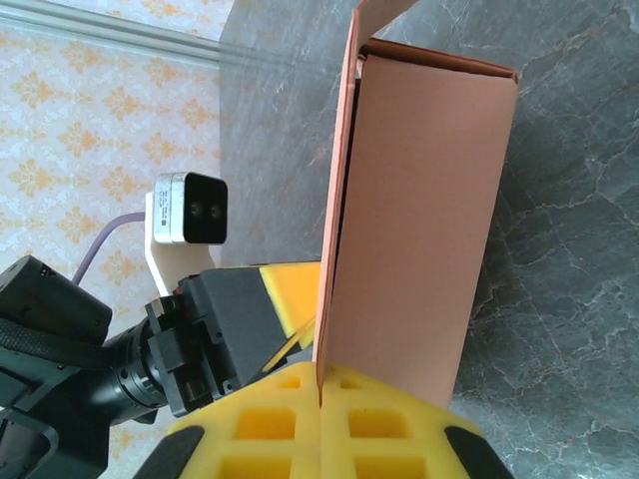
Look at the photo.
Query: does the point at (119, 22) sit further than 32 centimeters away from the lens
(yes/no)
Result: yes
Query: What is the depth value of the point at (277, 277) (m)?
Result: 0.180 meters
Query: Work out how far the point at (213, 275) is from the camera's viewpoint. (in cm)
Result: 18.9 centimeters
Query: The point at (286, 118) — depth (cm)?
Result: 39.3 centimeters
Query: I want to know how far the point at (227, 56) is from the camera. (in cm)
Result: 62.6 centimeters
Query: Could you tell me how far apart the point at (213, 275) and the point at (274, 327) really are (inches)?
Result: 1.6 inches
